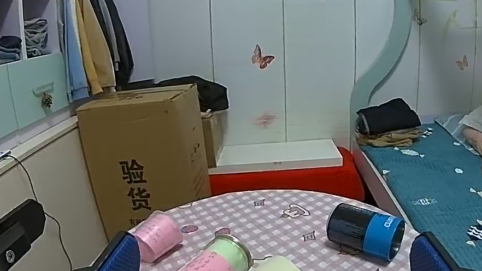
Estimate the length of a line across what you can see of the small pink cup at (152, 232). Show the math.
True size ≈ 6.5 cm
Endpoints: (144, 219), (167, 253)
Apparent size = √((167 - 144)² + (253 - 219)²) = 41 px
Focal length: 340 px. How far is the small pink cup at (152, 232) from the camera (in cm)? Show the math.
Distance = focal length × true size / apparent size = 340 × 6.5 / 41 = 53.9 cm
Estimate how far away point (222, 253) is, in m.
0.431
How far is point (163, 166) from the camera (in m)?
1.249
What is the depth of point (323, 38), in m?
1.813
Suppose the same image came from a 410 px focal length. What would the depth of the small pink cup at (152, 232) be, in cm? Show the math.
Distance = focal length × true size / apparent size = 410 × 6.5 / 41 = 65.0 cm
